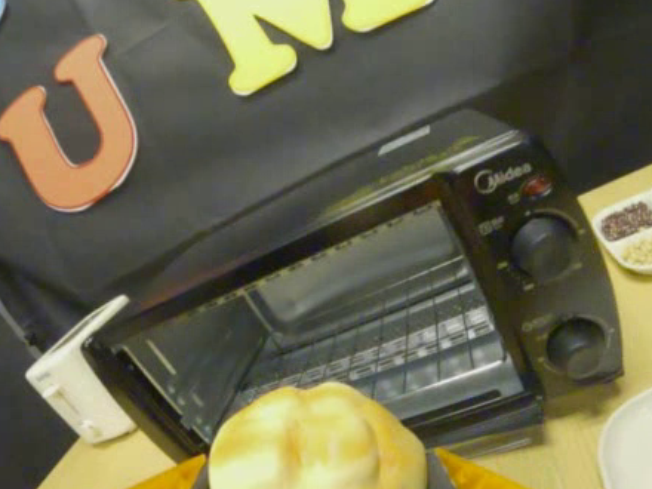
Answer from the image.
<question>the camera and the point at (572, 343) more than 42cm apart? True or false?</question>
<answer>false</answer>
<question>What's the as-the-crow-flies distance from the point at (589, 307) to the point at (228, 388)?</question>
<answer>30.5cm</answer>
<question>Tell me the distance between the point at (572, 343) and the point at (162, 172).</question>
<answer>66.9cm</answer>
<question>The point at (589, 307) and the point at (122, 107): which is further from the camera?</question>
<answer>the point at (122, 107)</answer>
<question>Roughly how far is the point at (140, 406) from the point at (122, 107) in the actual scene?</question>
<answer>59.8cm</answer>
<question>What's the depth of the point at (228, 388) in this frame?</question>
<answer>40.0cm</answer>
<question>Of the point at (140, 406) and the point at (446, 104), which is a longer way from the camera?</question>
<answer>the point at (446, 104)</answer>
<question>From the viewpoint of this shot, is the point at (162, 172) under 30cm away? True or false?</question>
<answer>false</answer>
